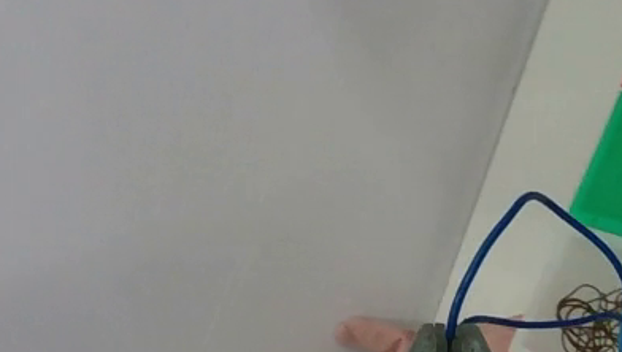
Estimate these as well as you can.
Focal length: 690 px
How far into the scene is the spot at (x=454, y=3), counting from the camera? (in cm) around 84.1 centimetres
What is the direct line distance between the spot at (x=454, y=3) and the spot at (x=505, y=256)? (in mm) around 322 millimetres
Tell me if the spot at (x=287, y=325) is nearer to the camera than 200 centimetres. yes
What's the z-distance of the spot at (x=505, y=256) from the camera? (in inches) around 28.2 inches
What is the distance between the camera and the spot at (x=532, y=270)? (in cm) around 66.6 centimetres
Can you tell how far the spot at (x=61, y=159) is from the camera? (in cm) around 69.3 centimetres
